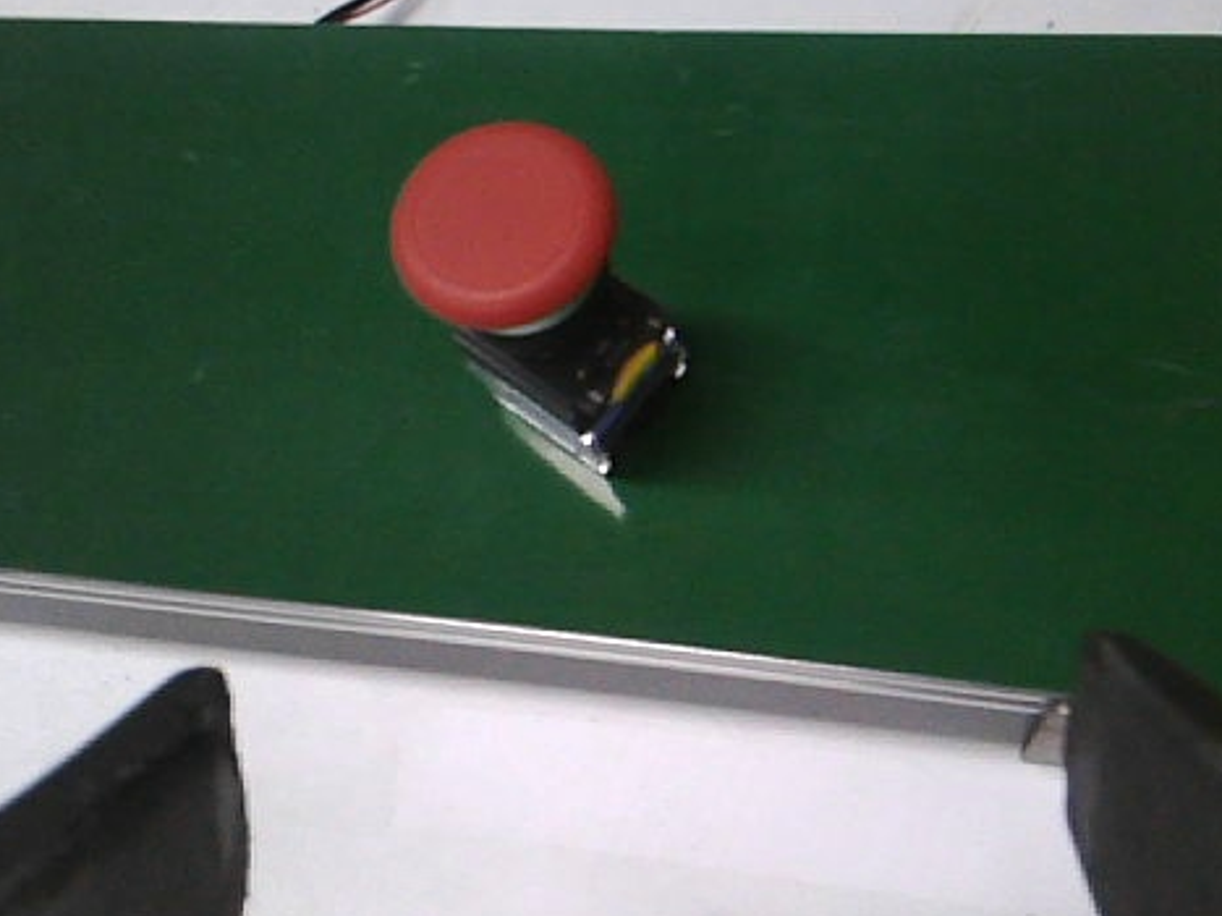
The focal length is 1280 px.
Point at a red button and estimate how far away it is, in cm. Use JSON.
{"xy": [506, 208], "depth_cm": 20.1}
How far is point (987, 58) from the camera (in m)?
0.28
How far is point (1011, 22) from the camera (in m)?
0.37
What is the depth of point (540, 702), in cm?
31.6
